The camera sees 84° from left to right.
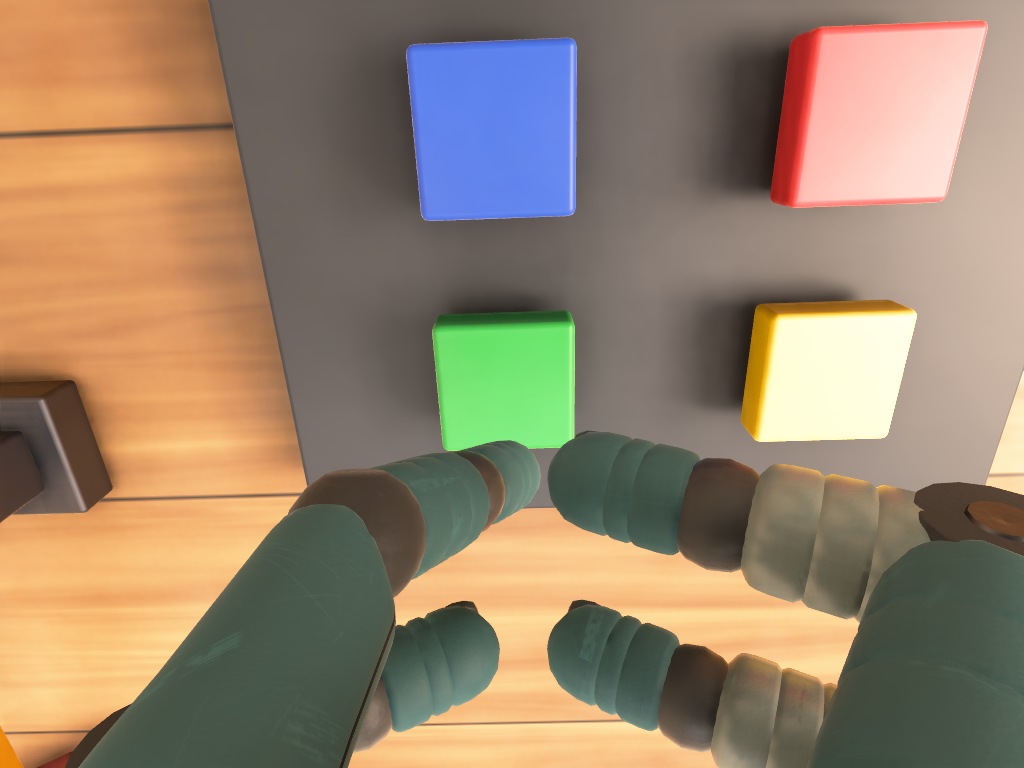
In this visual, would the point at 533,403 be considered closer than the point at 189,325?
Yes

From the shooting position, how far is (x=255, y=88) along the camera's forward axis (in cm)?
15.4

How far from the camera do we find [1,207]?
195 millimetres

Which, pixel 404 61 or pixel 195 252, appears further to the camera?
pixel 195 252

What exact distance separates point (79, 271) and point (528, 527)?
19.4cm

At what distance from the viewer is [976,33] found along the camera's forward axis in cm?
13.1

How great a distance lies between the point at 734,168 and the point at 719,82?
0.074 feet

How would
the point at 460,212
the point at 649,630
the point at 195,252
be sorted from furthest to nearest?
the point at 195,252 → the point at 460,212 → the point at 649,630

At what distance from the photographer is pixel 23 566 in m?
0.26

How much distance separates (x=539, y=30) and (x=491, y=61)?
0.03 meters

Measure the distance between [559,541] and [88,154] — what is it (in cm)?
22.3

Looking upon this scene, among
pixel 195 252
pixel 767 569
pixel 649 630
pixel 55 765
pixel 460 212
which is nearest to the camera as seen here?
pixel 767 569

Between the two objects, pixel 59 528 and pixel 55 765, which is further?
pixel 55 765

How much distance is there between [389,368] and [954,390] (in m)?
0.18

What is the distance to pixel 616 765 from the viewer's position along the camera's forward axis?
0.30 metres

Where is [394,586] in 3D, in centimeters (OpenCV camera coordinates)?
(-1.5, 2.6, 7.5)

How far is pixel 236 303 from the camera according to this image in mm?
208

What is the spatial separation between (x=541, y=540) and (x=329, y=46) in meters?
0.19

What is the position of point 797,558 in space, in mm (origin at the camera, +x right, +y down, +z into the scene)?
(35, 22, 71)

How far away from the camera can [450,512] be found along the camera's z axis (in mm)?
87

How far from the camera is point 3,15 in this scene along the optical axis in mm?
173

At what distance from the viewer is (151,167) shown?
190 mm

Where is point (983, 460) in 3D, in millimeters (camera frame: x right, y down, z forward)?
(162, 26, 197)
